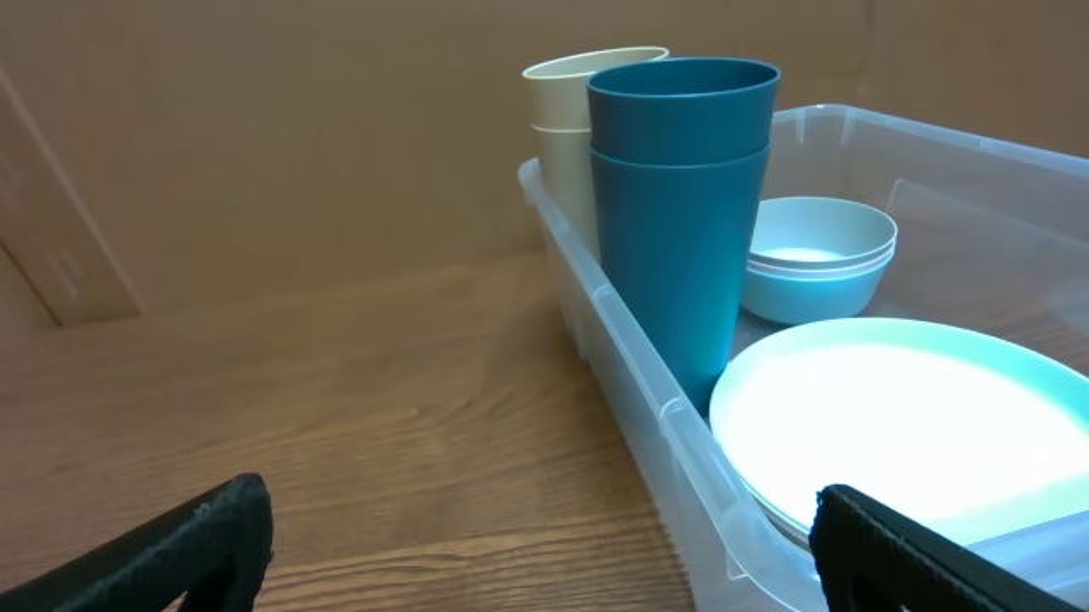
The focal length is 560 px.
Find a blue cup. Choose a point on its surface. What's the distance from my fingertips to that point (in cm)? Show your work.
Where the fingertips would meet: at (541, 503), depth: about 9.5 cm
Blue cup: at (683, 109), depth: about 22.8 cm
Ahead = object depth - fingertip depth = 22.8 - 9.5 = 13.3 cm
Right of the fingertips: about 5.7 cm
Down from the fingertips: about -11.6 cm
Distance = sqrt(ahead^2 + right^2 + down^2) = sqrt(13.3^2 + 5.7^2 + (-11.6)^2) = 18.5 cm
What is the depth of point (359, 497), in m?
0.334
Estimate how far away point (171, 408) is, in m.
0.448
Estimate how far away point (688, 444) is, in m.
0.162
